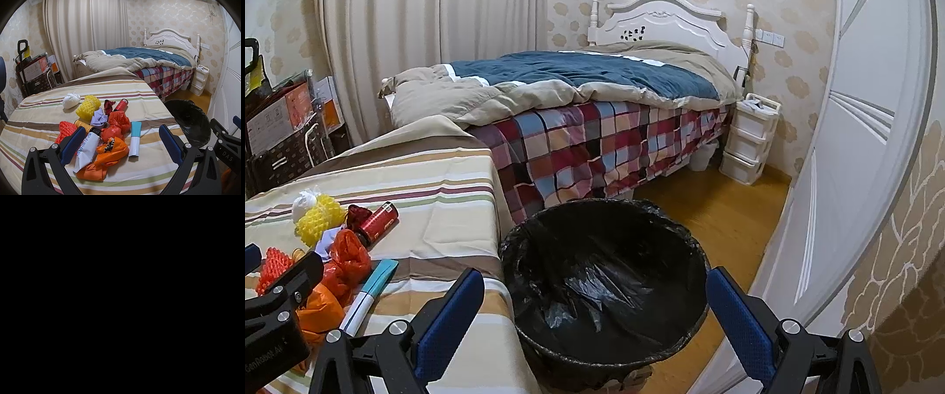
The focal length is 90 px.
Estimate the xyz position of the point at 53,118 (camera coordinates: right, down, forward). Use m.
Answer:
(-0.219, 0.057, 0.237)

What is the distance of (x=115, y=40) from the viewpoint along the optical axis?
78.34 inches

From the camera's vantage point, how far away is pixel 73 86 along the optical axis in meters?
0.40

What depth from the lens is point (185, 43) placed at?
1.34 m

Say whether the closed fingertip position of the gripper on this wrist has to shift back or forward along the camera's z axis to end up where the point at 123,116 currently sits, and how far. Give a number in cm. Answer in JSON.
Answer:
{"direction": "forward", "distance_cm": 5.8}

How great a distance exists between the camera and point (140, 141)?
0.18 metres

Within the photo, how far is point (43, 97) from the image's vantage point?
1.123ft

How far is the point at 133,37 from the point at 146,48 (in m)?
0.98

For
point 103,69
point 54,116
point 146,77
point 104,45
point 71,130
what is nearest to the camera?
point 71,130

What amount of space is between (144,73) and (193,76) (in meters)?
1.48

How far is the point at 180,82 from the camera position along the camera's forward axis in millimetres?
1057

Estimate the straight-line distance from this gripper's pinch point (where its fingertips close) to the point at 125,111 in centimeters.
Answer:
12.5

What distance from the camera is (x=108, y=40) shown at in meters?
1.89

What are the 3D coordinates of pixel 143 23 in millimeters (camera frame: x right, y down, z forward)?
(646, -2224, 1909)

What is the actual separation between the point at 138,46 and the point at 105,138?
2.86m

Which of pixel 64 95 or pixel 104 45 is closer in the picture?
pixel 64 95

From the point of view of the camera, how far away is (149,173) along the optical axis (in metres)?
0.12

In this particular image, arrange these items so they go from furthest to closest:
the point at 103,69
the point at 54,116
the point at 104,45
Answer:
the point at 104,45, the point at 103,69, the point at 54,116

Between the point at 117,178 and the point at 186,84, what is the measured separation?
1857 millimetres

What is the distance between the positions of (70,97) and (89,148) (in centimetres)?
17.6

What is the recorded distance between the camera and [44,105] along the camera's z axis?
29.6 centimetres

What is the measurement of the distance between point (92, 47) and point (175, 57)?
1.63 m

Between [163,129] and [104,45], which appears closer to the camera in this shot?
[163,129]

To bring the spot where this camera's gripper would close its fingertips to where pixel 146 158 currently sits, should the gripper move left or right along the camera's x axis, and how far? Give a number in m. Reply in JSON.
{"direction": "right", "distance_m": 0.049}

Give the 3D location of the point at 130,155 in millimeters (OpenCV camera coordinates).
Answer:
(17, 98, 144)

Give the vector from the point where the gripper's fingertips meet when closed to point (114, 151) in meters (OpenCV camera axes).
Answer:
(-0.010, 0.048, 0.005)

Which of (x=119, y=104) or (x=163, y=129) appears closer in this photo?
(x=163, y=129)
